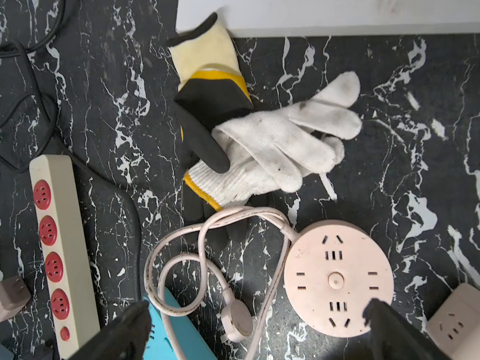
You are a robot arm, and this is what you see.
How far away along the pointing direction is the pale pink cube socket @ column 7, row 298 from the gripper fingertips?
(A) 348mm
(B) 159mm
(C) 73mm
Answer:
B
